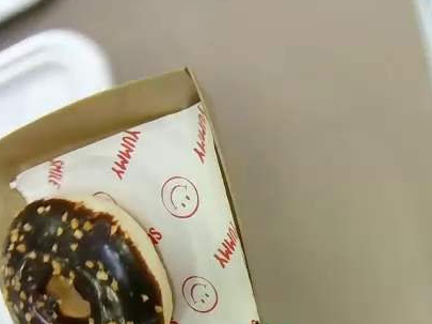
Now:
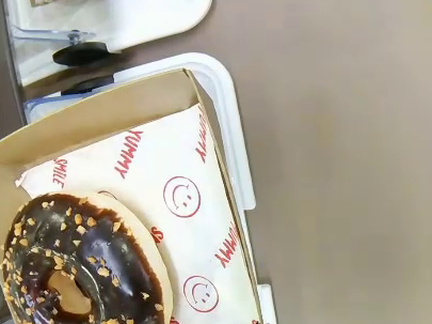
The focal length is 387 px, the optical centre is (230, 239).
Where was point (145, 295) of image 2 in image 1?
moved
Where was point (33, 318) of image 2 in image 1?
moved
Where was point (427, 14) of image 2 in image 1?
out of view
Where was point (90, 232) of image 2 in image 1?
moved
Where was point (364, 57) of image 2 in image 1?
[307, 13]
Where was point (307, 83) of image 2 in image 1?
[227, 60]
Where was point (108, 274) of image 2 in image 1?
moved
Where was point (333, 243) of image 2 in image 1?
[294, 294]
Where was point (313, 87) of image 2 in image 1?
[235, 64]
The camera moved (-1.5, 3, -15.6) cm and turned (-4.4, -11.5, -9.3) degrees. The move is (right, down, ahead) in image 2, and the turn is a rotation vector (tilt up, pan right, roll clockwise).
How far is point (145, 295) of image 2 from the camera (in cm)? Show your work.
Same point in image 1: it moved, so can't triangulate
Depth by eye ≈ 14.8 cm
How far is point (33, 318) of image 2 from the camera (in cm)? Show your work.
Same point in image 1: it moved, so can't triangulate
Depth by eye ≈ 15.6 cm
